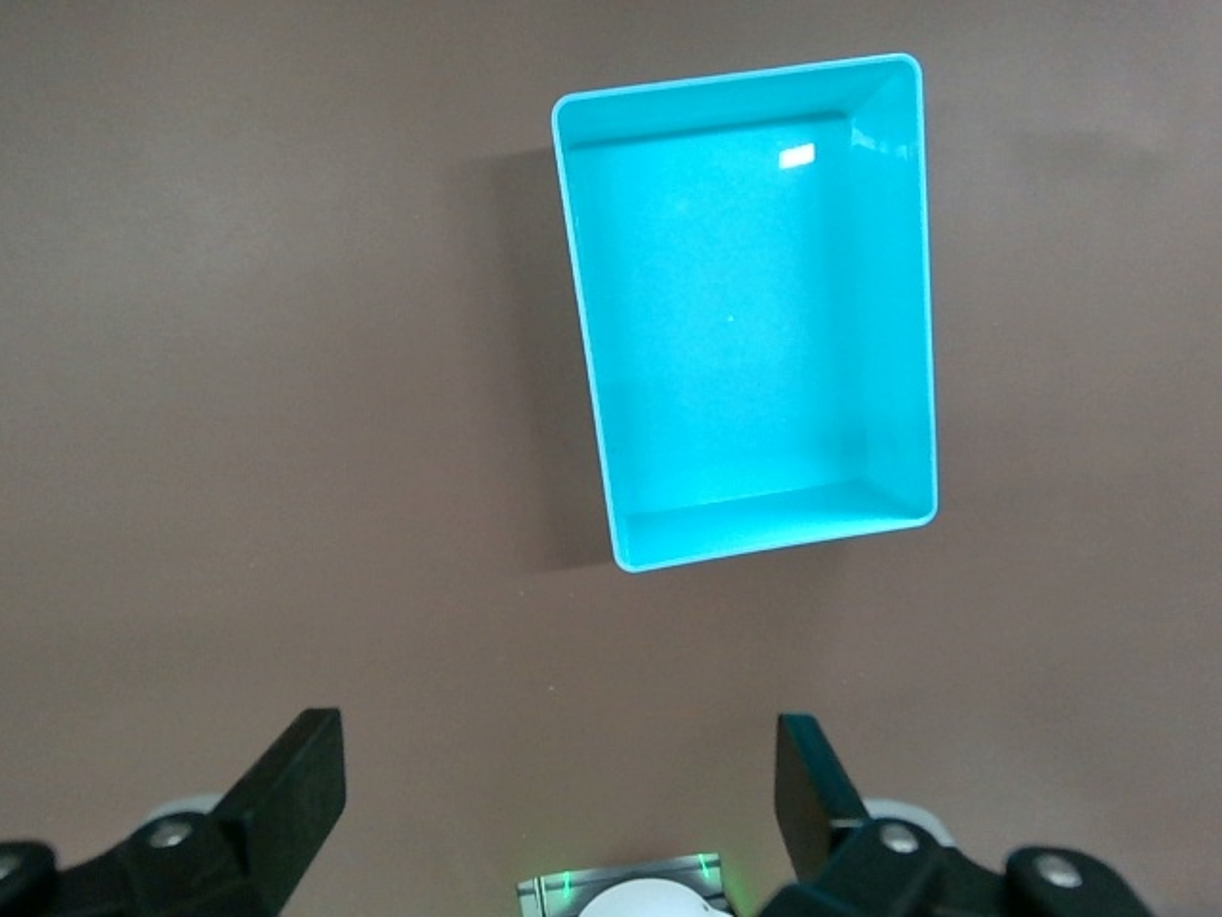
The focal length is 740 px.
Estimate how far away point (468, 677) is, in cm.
64.8
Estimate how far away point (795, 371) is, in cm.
61.2
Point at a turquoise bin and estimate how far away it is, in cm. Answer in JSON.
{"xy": [749, 220], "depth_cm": 58.3}
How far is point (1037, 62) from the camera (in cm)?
57.4
